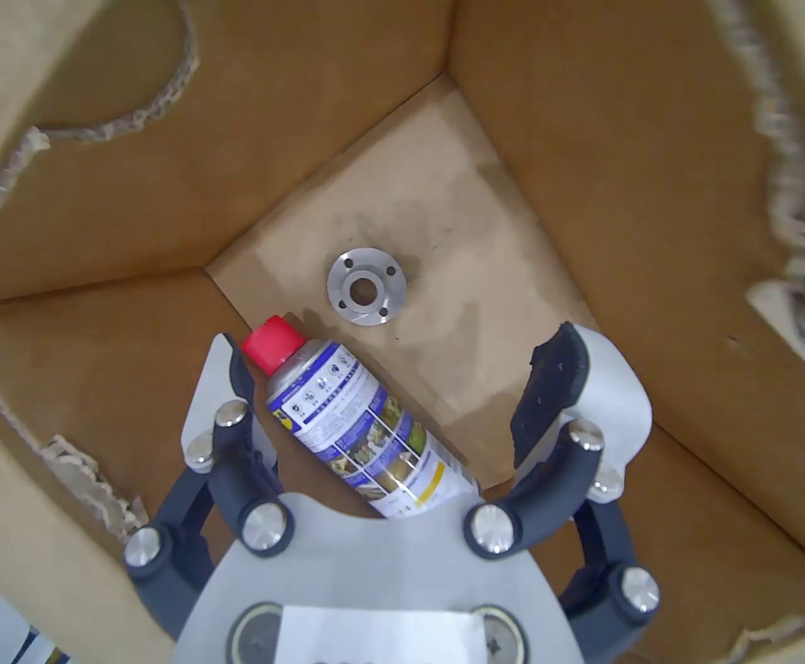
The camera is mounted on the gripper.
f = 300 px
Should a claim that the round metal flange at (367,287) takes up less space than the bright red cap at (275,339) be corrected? Yes
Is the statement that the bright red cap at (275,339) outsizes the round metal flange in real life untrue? Yes
